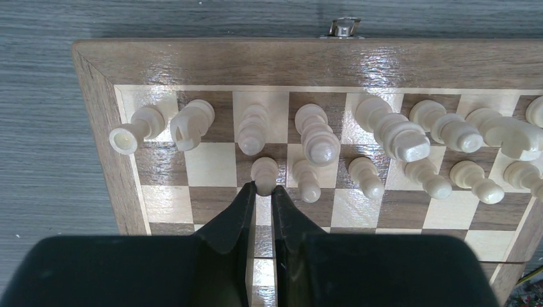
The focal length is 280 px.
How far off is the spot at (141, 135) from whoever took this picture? Somewhere near 0.133m.
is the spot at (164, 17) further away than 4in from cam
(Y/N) Y
